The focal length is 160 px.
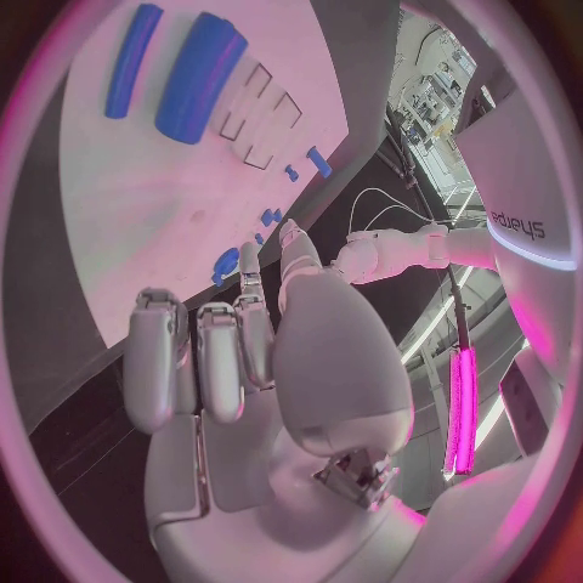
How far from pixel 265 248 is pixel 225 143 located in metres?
0.368

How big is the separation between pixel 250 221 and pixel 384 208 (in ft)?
2.028

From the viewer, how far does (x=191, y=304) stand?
34.5 centimetres

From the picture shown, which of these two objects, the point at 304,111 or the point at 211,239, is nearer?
the point at 304,111

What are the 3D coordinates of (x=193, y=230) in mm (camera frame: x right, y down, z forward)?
(-114, -60, 180)

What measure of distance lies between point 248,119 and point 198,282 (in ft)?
0.844

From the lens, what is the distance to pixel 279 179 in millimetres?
236

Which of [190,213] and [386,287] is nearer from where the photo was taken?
[190,213]

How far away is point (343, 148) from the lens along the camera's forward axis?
311mm

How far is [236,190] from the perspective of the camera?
0.614 ft

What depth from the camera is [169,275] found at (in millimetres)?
199

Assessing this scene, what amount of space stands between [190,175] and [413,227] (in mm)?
820

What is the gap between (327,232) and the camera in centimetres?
70.0

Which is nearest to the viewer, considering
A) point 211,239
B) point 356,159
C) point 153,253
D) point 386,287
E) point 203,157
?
point 203,157

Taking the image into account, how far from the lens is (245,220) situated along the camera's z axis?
263mm

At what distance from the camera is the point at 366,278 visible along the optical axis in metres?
0.396

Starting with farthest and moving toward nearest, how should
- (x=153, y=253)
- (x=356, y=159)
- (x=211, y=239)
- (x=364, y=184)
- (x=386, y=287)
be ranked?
1. (x=386, y=287)
2. (x=364, y=184)
3. (x=356, y=159)
4. (x=211, y=239)
5. (x=153, y=253)

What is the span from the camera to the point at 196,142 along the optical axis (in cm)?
7.7

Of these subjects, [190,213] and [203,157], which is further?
[190,213]

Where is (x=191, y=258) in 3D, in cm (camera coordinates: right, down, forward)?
(-14.0, -3.8, 21.7)

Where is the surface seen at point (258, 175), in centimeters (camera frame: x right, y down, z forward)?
(-3.7, -12.1, 19.4)

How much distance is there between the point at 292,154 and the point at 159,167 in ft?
0.578

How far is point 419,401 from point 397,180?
240.6cm
